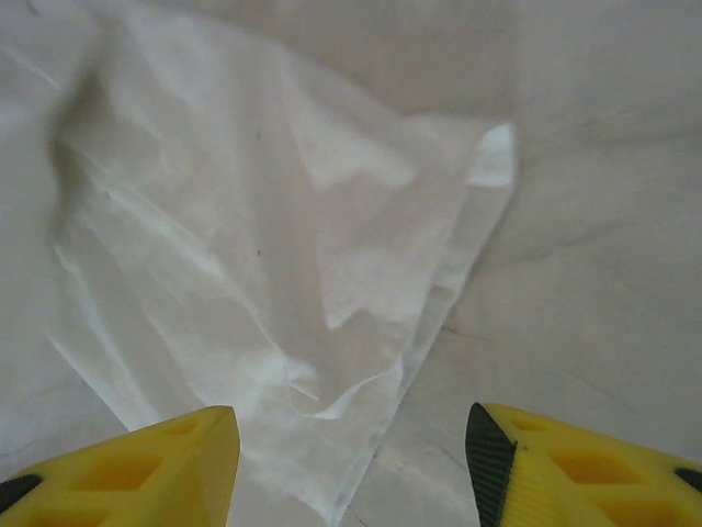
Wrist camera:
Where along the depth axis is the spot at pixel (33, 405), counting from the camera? About 0.323 meters.
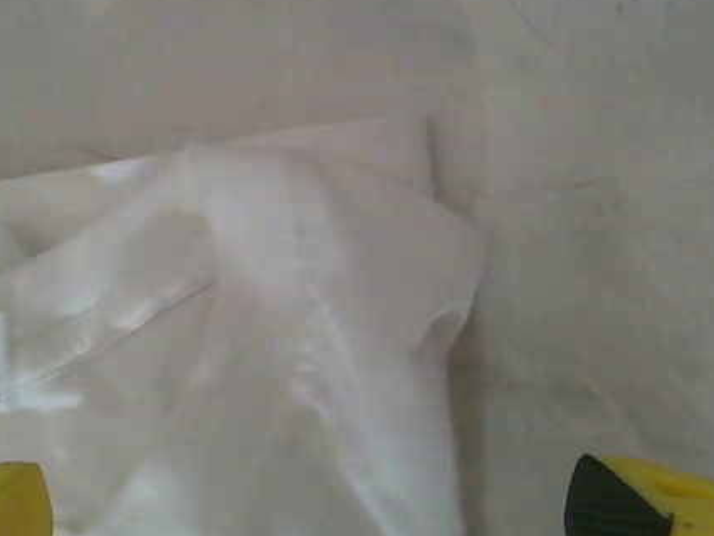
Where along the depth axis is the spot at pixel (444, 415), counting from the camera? About 0.145 meters.
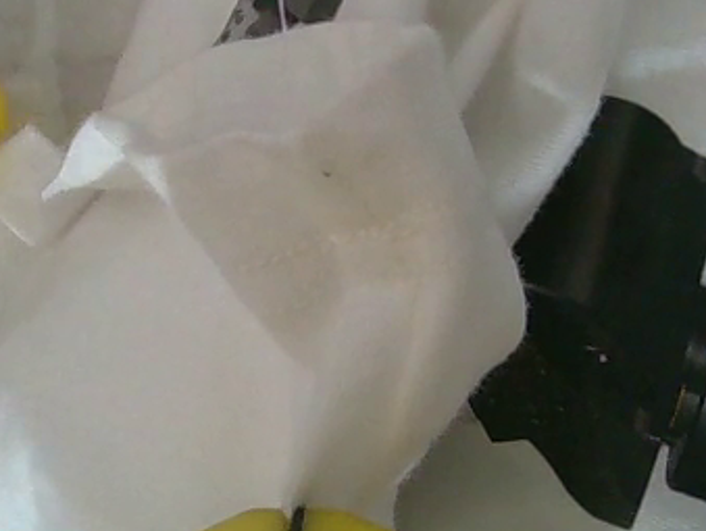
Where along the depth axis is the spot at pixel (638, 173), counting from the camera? About 0.124 meters.
